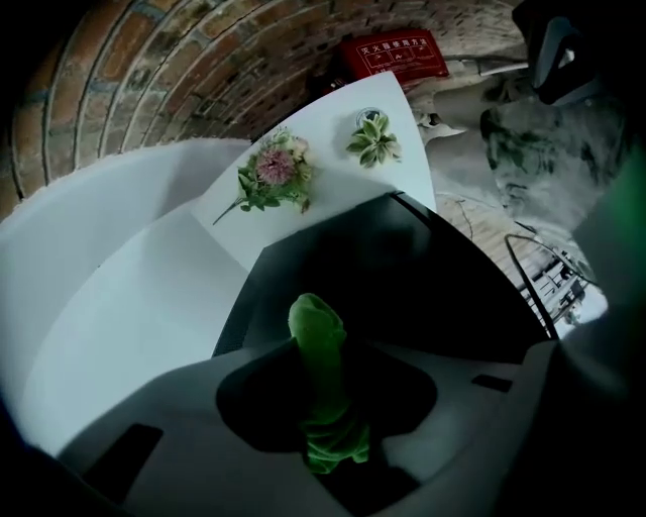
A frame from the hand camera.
The distance between the lens and the green cloth @ x=314, y=322 is 8.7 cm.
The distance between the lens and the spot at x=220, y=135 is 45.1 cm.
The distance between the lens and the spot at x=274, y=285 is 24.4 cm.
